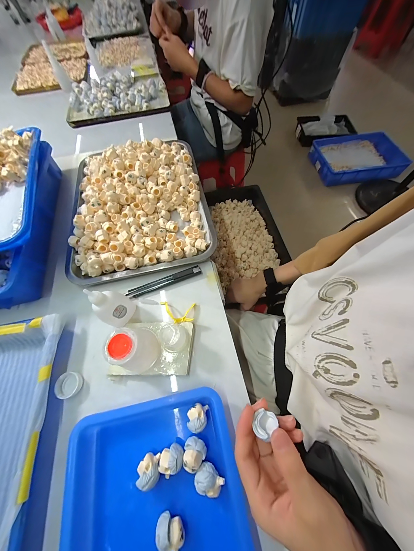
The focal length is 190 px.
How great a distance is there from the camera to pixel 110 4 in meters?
0.77

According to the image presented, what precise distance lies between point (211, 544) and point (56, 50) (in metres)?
1.45

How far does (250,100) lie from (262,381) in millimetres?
850

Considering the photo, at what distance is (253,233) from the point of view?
2.131ft

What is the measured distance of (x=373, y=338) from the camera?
167 millimetres

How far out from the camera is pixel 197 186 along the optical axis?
377 mm

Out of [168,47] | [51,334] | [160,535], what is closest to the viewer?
[160,535]

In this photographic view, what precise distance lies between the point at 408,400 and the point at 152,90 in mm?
841

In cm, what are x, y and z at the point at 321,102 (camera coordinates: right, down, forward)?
(117.2, -177.1, 191.9)

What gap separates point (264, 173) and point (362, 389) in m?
1.63

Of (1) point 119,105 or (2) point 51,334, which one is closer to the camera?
(2) point 51,334

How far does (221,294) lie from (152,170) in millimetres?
287

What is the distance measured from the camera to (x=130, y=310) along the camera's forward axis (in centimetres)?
28.4

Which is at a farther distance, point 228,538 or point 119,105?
point 119,105

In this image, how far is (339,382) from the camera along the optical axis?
18.4 centimetres

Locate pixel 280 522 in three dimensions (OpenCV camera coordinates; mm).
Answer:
(58, 194, 147)

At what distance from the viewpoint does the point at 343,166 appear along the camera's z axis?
1.41 m

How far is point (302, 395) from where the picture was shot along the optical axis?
235 millimetres

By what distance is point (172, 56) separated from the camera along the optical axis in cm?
62.6

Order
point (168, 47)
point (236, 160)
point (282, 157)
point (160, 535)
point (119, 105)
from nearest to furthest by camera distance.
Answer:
point (160, 535) → point (119, 105) → point (168, 47) → point (236, 160) → point (282, 157)

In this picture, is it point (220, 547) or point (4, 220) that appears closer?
point (220, 547)

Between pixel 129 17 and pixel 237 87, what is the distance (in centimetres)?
66.5

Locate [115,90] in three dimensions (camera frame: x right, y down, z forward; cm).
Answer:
(-28.2, -57.2, 58.1)
